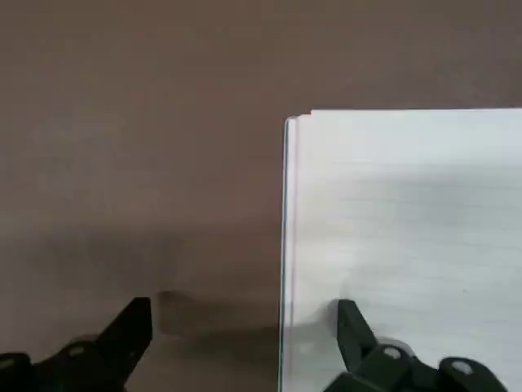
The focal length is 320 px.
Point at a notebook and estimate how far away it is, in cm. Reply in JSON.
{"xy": [403, 203], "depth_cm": 13.8}
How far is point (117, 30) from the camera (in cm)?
15.5
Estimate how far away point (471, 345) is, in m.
0.137
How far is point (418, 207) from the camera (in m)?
0.137
